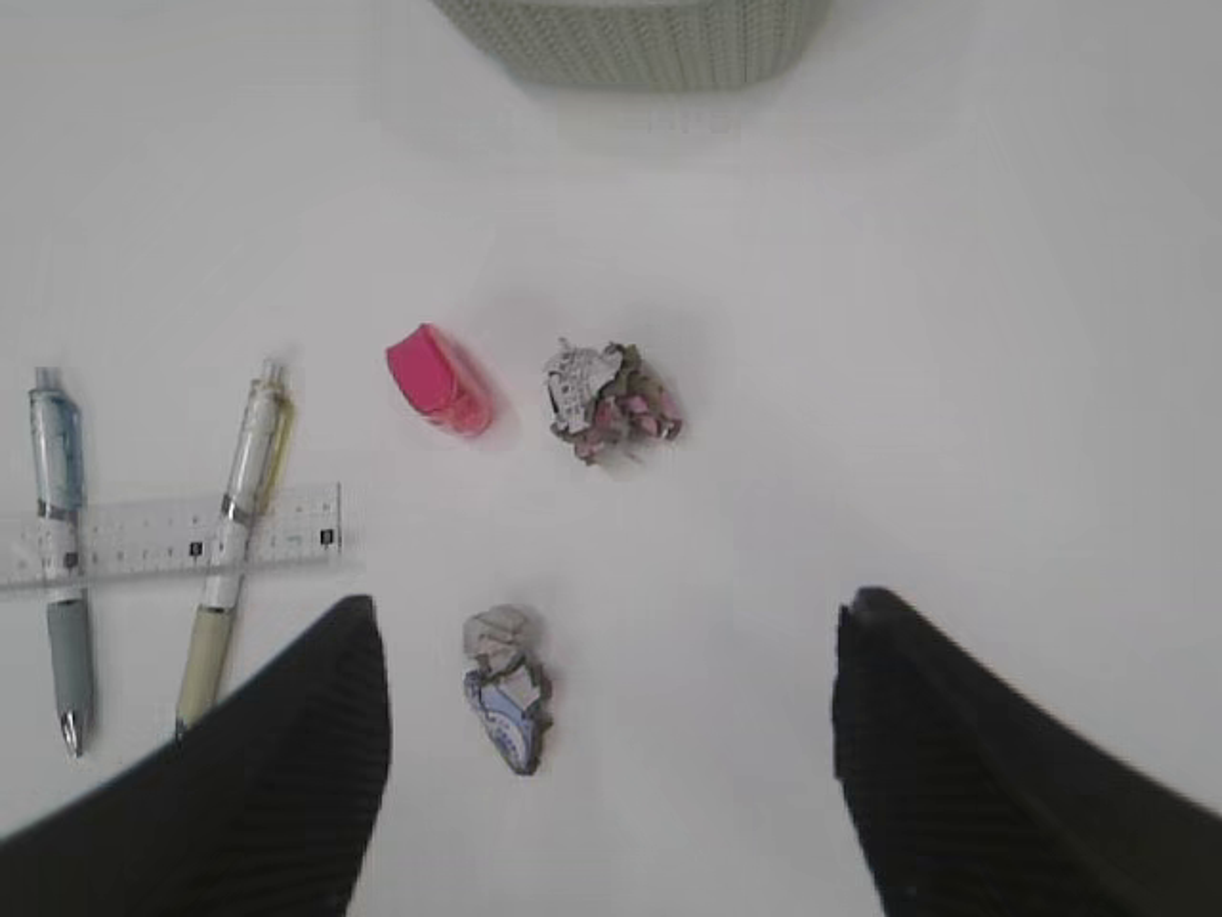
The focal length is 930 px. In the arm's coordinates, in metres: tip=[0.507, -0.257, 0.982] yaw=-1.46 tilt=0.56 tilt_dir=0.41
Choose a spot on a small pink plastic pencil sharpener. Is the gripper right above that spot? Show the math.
Small pink plastic pencil sharpener: at (434, 377)
Spot straight below the gripper: (703, 560)
Gap right in the picture: about -0.085 m
Gap up in the picture: about 0.062 m
Picture right, in the arm's axes = (cos(yaw), sin(yaw)) = (cos(-1.46), sin(-1.46)) = (0.111, -0.994)
Picture up, in the arm's axes = (-sin(yaw), cos(yaw)) = (0.994, 0.111)
Move = gap right * picture right + gap up * picture up = -0.085 * (0.111, -0.994) + 0.062 * (0.994, 0.111) = (0.052, 0.091) m
Goal = tip + move = (0.507, -0.257) + (0.052, 0.091) = (0.559, -0.166) m
Length of the move = sqrt(0.052^2 + 0.091^2) = 0.105 m
Lined up (within 0.02 m)? 0.105 >= 0.02, so no
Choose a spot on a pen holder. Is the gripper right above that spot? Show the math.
Pen holder: at (663, 46)
Spot straight below the gripper: (703, 560)
Gap right in the picture: about -0.007 m
Gap up in the picture: about 0.163 m
Picture right, in the arm's axes = (cos(yaw), sin(yaw)) = (cos(-1.46), sin(-1.46)) = (0.111, -0.994)
Picture up, in the arm's axes = (-sin(yaw), cos(yaw)) = (0.994, 0.111)
Move = gap right * picture right + gap up * picture up = -0.007 * (0.111, -0.994) + 0.163 * (0.994, 0.111) = (0.161, 0.025) m
Goal = tip + move = (0.507, -0.257) + (0.161, 0.025) = (0.668, -0.232) m
Length of the move = sqrt(0.161^2 + 0.025^2) = 0.163 m
Lined up (within 0.02 m)? 0.163 >= 0.02, so no
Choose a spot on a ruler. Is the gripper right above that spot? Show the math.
Ruler: at (146, 539)
Spot straight below the gripper: (703, 560)
Gap right in the picture: about -0.201 m
Gap up in the picture: about 0.010 m
Picture right, in the arm's axes = (cos(yaw), sin(yaw)) = (cos(-1.46), sin(-1.46)) = (0.111, -0.994)
Picture up, in the arm's axes = (-sin(yaw), cos(yaw)) = (0.994, 0.111)
Move = gap right * picture right + gap up * picture up = -0.201 * (0.111, -0.994) + 0.010 * (0.994, 0.111) = (-0.012, 0.201) m
Goal = tip + move = (0.507, -0.257) + (-0.012, 0.201) = (0.495, -0.056) m
Length of the move = sqrt((-0.012)^2 + 0.201^2) = 0.201 m
Lined up (within 0.02 m)? 0.201 >= 0.02, so no
